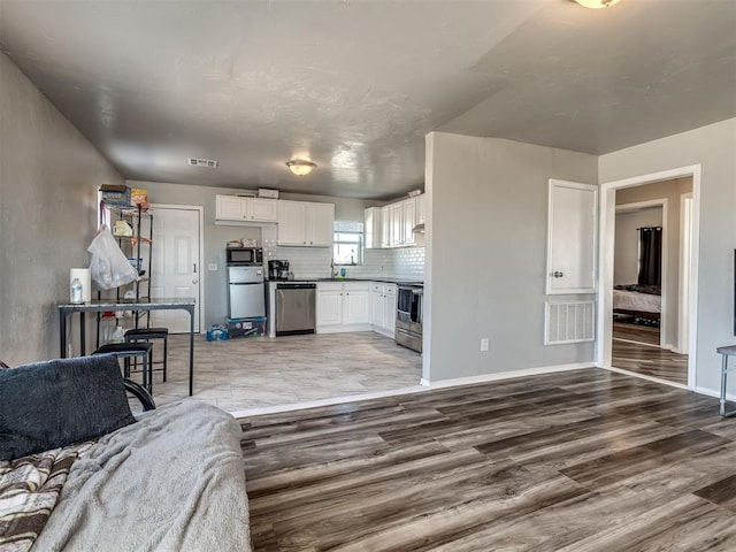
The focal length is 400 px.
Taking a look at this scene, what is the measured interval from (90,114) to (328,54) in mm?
2267

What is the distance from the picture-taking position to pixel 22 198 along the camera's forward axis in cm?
254

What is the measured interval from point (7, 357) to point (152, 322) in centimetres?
407

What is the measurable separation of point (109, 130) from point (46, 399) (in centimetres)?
307

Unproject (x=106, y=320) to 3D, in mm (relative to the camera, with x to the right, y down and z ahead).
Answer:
(-2953, 500, 4473)

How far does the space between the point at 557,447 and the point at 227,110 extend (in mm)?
3442

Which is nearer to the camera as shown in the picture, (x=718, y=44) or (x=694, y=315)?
(x=718, y=44)

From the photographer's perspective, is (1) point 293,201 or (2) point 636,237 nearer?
(1) point 293,201

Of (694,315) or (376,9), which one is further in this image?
(694,315)

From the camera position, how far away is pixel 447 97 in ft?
9.64

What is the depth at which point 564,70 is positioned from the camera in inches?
99.5

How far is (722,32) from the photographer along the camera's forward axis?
212 cm

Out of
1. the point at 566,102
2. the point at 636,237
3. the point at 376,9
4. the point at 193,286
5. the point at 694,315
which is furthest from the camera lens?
the point at 636,237

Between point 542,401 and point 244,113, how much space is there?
3.47 m

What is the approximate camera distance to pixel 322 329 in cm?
662

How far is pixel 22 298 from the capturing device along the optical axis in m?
2.56

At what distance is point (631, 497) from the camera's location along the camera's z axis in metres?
1.96

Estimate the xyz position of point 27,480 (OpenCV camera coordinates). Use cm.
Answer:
(-106, 64, 124)

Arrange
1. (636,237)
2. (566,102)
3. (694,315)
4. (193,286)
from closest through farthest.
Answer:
(566,102), (694,315), (193,286), (636,237)

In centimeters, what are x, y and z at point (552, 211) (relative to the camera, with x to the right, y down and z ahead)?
(202, -71, 433)

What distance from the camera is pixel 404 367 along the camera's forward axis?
14.7ft

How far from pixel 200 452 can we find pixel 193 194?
576cm

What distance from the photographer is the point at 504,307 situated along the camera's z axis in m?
4.12
